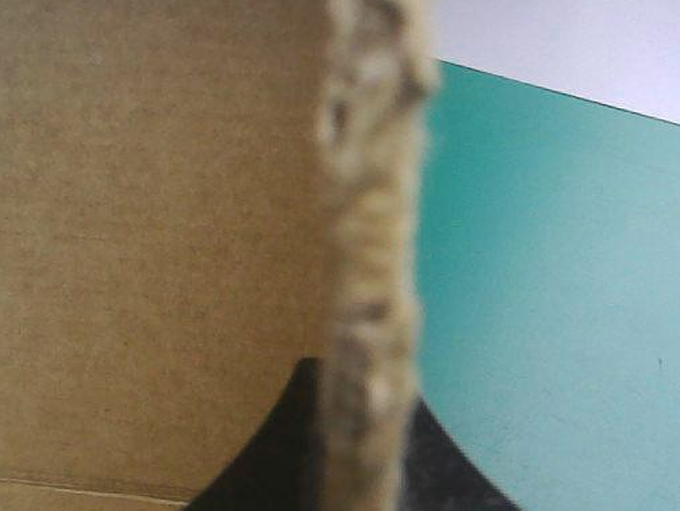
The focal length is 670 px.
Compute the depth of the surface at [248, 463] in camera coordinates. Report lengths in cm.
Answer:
About 8.5 cm from the camera.
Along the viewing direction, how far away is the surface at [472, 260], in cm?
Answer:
53.9 cm, roughly.
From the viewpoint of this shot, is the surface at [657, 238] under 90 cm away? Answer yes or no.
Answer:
Yes.
